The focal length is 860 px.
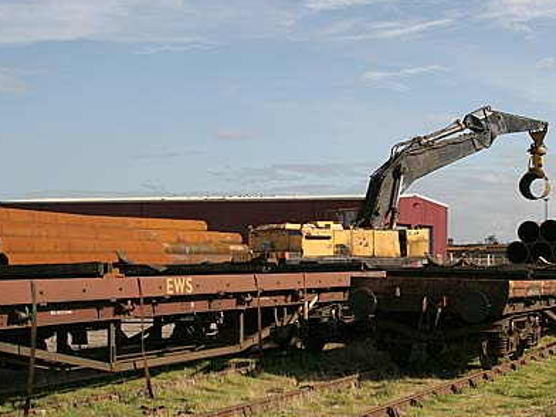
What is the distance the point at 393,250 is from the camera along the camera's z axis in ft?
63.4

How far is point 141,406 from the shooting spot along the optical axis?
9.59 m

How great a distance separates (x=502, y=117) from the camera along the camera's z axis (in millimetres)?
23257

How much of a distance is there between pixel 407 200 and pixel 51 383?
118 ft

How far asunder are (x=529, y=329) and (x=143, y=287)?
591 centimetres

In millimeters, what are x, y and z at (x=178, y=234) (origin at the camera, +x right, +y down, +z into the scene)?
(-2180, 574, 18932)

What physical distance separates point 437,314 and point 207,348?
3047 mm

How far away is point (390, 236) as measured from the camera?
19.3 meters

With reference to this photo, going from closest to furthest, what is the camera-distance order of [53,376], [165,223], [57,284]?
[57,284], [53,376], [165,223]

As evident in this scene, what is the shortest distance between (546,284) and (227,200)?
30.8 meters

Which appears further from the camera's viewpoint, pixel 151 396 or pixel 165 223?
pixel 165 223

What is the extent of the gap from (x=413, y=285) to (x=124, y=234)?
304 inches

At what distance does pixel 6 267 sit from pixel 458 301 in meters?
5.61

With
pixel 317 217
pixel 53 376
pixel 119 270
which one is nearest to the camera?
pixel 53 376

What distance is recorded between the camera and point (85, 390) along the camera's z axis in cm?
1056

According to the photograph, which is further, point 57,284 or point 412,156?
point 412,156

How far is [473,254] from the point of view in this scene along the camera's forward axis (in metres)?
45.0

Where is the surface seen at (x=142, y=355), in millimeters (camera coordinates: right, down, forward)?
(-1506, 1638, 9693)

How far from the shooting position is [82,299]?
8600 millimetres

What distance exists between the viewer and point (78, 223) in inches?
674

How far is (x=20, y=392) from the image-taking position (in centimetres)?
1051

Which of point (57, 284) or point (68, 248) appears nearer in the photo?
point (57, 284)

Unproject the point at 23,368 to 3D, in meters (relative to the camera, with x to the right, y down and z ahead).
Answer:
(-2.56, 1.61, 8.84)
